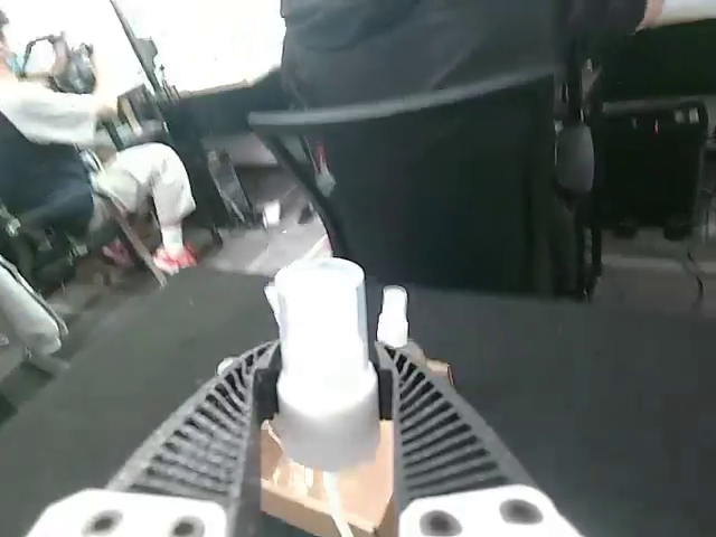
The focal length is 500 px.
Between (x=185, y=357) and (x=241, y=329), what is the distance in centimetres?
6.9

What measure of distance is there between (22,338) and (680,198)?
2.08 meters

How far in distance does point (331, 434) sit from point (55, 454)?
1.728ft

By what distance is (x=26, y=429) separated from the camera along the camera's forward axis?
21.97 inches

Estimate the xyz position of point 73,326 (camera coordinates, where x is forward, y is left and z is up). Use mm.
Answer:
(1951, 1129, -220)

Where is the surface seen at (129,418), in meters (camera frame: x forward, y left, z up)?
(0.529, 0.248, -0.157)

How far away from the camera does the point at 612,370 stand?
0.42 meters

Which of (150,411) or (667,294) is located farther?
(667,294)

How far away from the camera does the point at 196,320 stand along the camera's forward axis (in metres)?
0.62

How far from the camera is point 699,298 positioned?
4.112 ft

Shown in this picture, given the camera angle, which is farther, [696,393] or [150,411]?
[150,411]

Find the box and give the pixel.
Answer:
(348, 497)

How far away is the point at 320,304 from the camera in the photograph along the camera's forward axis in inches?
4.33

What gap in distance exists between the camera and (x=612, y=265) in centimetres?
141.1

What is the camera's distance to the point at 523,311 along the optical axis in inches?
19.39

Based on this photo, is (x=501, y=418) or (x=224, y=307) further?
(x=224, y=307)

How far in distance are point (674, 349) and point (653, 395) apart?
51 mm

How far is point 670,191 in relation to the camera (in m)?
1.35
